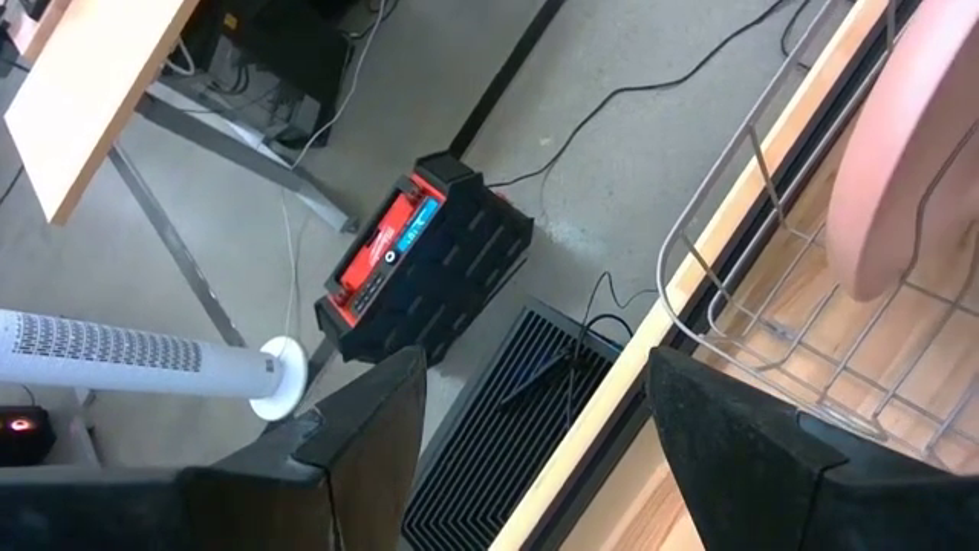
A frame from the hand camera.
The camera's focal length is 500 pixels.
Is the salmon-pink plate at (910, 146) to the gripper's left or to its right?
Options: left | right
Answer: right
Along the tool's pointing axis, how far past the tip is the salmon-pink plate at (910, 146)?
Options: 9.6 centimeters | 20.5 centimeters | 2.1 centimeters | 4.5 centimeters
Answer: 9.6 centimeters
